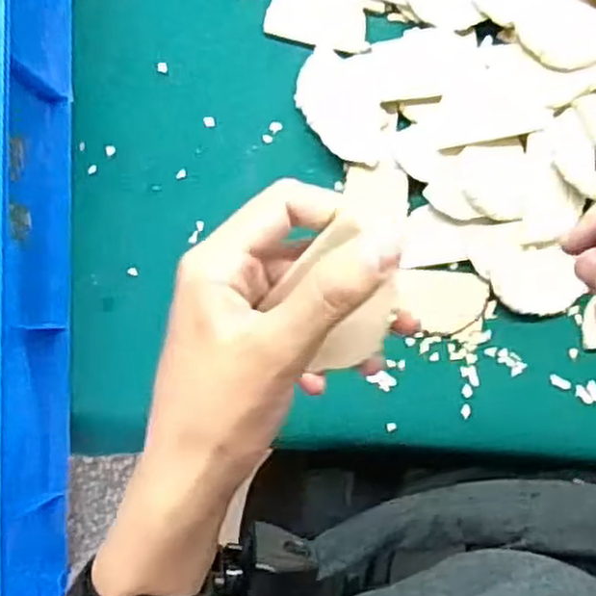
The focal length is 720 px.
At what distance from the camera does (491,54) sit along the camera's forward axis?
49.0cm

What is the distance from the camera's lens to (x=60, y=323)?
51.8cm

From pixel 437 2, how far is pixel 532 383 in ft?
0.864

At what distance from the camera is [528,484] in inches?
15.55

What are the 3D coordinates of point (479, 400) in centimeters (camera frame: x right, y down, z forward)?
(12.5, 7.2, 49.0)

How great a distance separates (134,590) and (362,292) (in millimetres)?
133

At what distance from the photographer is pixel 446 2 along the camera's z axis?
1.637 ft

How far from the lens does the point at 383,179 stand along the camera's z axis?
498 millimetres

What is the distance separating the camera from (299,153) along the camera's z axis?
51.5 cm

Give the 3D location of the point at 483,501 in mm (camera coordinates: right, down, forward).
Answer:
(101, 111, 381)

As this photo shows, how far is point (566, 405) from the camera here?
0.485 meters

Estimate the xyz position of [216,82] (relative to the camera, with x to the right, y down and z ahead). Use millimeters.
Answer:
(-57, -150, 532)

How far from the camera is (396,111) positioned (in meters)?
0.498

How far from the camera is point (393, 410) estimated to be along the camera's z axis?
0.499m

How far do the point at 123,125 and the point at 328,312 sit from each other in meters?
0.360
